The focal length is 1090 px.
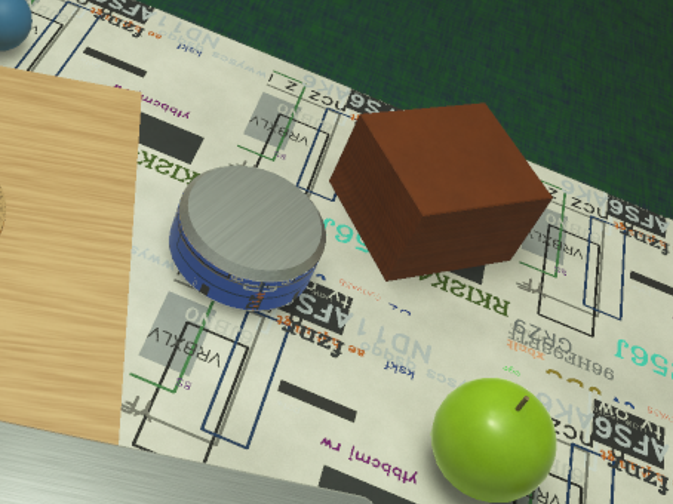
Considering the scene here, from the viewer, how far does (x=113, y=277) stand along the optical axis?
0.588 metres

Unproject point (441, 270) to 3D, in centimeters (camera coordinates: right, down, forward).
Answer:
(6.3, 1.1, 67.2)

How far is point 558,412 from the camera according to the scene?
63.2 centimetres

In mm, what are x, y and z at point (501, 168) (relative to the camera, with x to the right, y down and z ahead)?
(98, -50, 660)

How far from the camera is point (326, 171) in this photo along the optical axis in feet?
2.299

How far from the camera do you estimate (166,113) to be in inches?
27.07

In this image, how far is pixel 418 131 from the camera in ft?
2.160

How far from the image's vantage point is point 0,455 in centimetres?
48.7

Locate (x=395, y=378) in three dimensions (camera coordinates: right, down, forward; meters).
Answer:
(0.032, 0.069, 0.609)

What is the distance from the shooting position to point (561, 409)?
24.98 inches

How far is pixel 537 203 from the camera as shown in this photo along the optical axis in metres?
0.656

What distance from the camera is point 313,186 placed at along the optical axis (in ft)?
2.257
